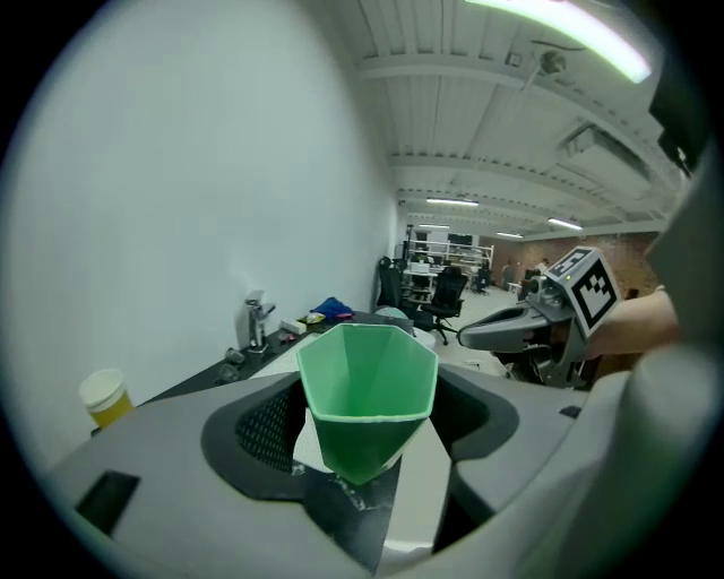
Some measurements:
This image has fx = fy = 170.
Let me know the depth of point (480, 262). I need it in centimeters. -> About 484.4 cm.
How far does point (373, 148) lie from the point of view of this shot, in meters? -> Close to 1.588 m.
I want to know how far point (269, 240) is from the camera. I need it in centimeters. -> Its depth is about 52.5 cm.
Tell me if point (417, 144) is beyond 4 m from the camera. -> No.
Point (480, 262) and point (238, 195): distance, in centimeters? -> approx 606.2 cm
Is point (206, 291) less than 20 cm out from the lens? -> No.
